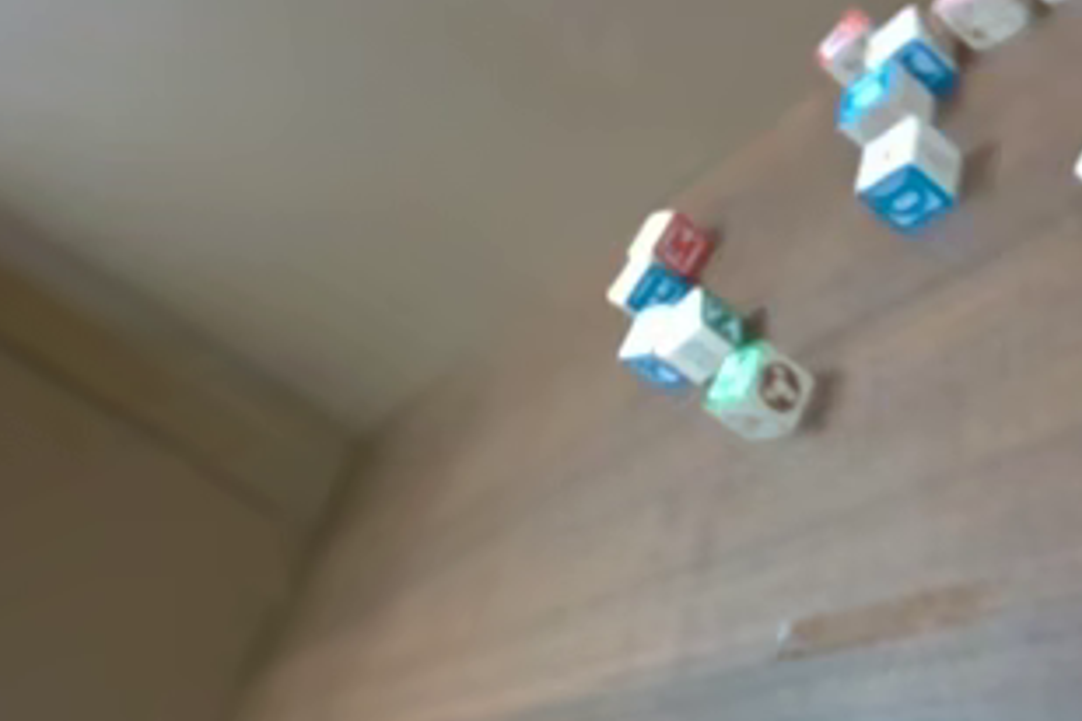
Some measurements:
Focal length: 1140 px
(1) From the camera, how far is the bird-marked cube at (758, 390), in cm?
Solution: 48.3 cm.
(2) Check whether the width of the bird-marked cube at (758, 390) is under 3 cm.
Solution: No.
